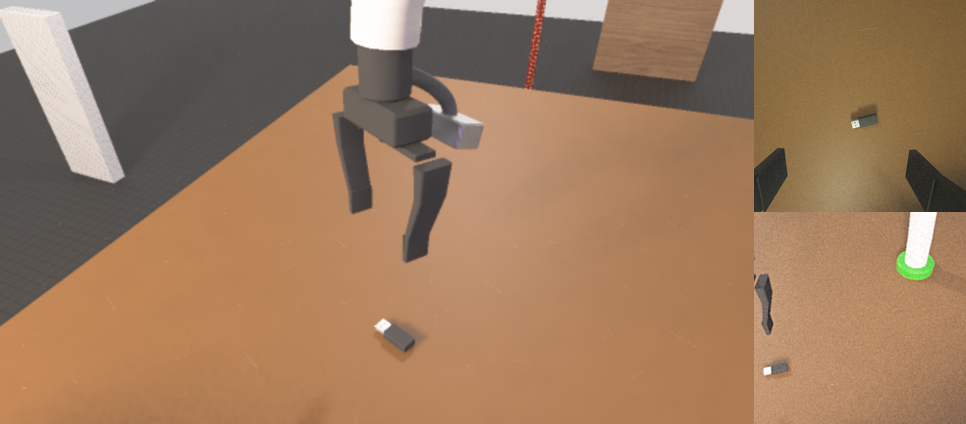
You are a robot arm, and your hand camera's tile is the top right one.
Operator: Which one is closer up, the surface at 899,185 or the plug at 865,121? Reply in plain English.
Robot: Going with the plug at 865,121.
Operator: How far is the surface at 866,183 from where the picture was taken? Reply in plain English.
Robot: It's roughly 243 mm from the lens.
Operator: What is the Euclidean distance between the surface at 899,185 and the plug at 865,121? Reply in plain English.
Robot: About 171 mm.
Operator: Measure how far the surface at 905,32 and the surface at 958,46 are from each other. Reply in plain English.
Robot: ~82 mm
Operator: Judging from the image, how far is the surface at 808,20 from the surface at 811,20? Reply in plain English.
Robot: About 4 mm, straight-line.
Operator: Can you measure the surface at 911,5 to the surface at 866,183? Reply in plain English.
Robot: About 298 mm.
Operator: Depth reading at the surface at 808,20? Reply in plain English.
Robot: Roughly 145 mm from the viewpoint.
